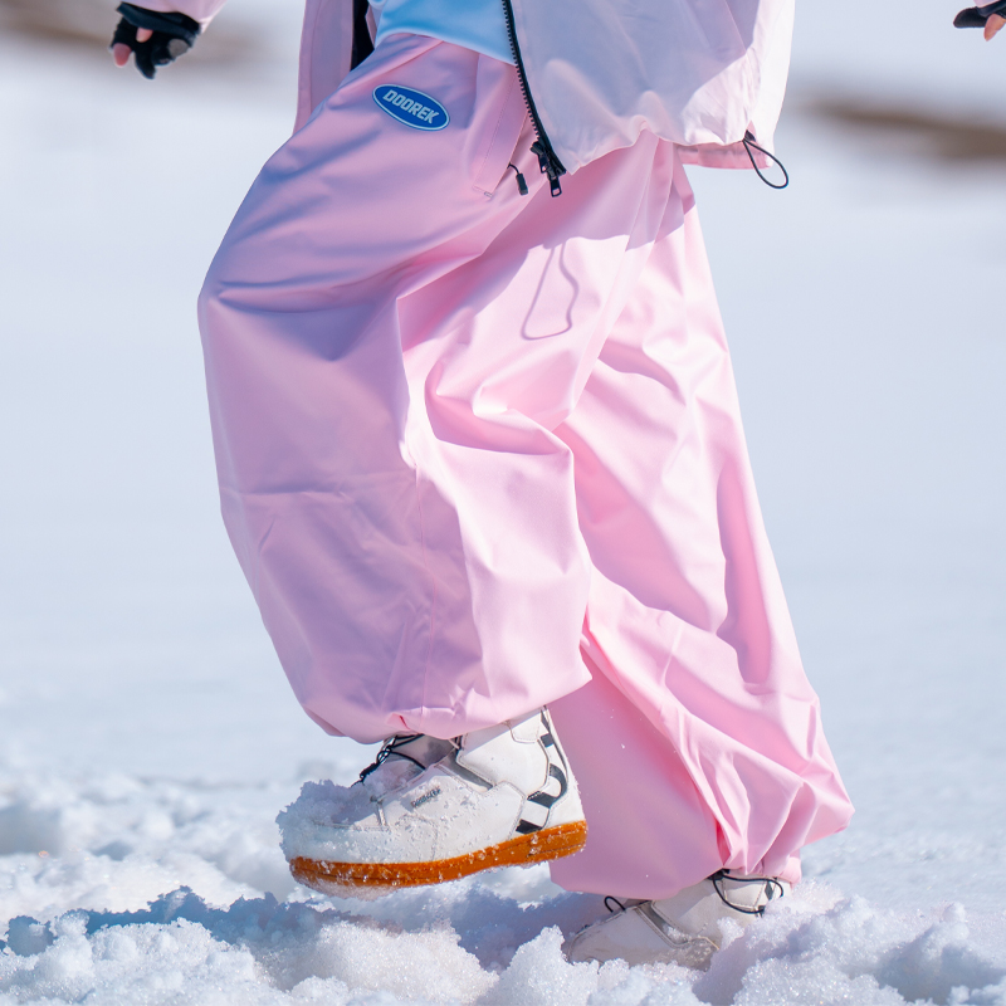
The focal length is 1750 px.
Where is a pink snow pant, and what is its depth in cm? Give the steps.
Position in the image: (514, 469)
Edge pixels: (320, 111), (722, 865)
Size in the image = √((722 - 320)² + (865 - 111)²) = 854 px
Real size ≈ 82.8 cm
Depth = focal length · real size / size in the image = 1750 · 82.8 / 854 = 169.7 cm
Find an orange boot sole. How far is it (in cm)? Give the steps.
Position in the image: (442, 867)
Edge pixels: (298, 882), (585, 841)
Size in the image = √((585 - 298)² + (882 - 841)²) = 290 px
Real size ≈ 27.3 cm
Depth = focal length · real size / size in the image = 1750 · 27.3 / 290 = 164.7 cm
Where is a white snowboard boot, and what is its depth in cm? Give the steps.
Position in the image: (438, 812)
Edge pixels: (284, 850), (574, 780)
Size in the image = √((574 - 284)² + (850 - 780)²) = 298 px
Real size ≈ 28.3 cm
Depth = focal length · real size / size in the image = 1750 · 28.3 / 298 = 166.2 cm
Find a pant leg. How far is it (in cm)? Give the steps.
Position in the image: (683, 613)
Edge pixels: (678, 165), (703, 874)
Size in the image = √((703 - 678)² + (874 - 165)²) = 709 px
Real size ≈ 73.7 cm
Depth = focal length · real size / size in the image = 1750 · 73.7 / 709 = 181.9 cm
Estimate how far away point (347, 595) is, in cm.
166.5
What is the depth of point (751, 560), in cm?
185.0
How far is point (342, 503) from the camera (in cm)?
165.5
